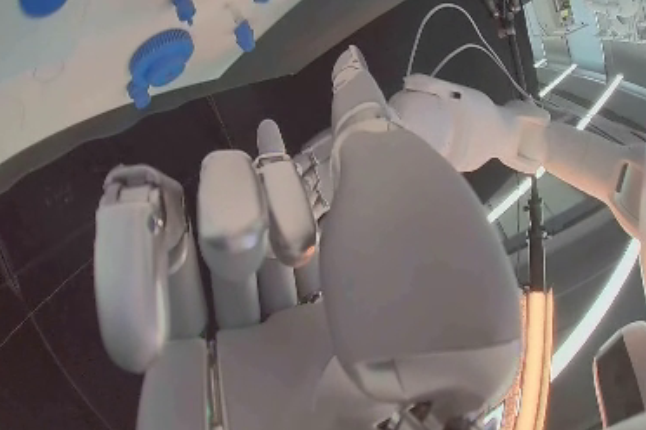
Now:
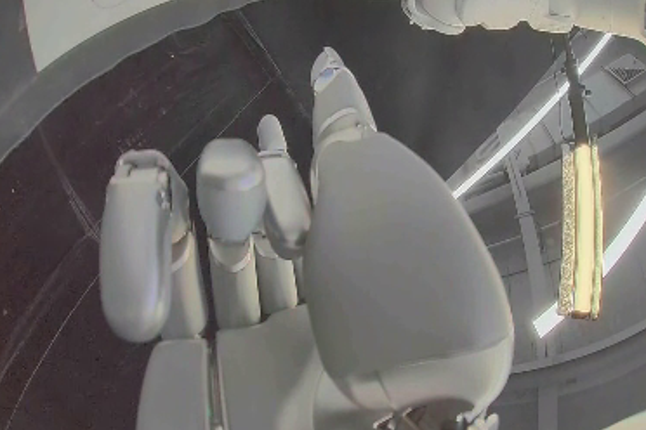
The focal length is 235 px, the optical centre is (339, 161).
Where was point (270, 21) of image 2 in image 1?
[229, 92]
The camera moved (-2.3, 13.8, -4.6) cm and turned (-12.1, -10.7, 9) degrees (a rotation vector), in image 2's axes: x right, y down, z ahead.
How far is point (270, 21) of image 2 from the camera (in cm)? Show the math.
Same point in image 1: (229, 92)
Lens distortion: too large to triangulate
Depth ≈ 91.6 cm
